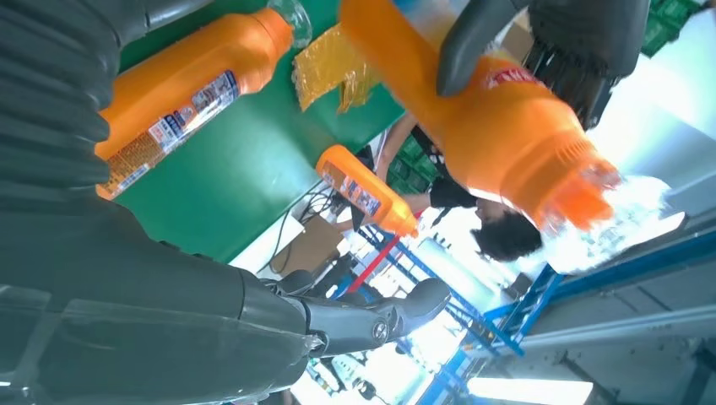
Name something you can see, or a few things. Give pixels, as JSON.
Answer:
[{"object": "raised bottle", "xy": [499, 136]}]

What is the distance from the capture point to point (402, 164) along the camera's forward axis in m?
3.061
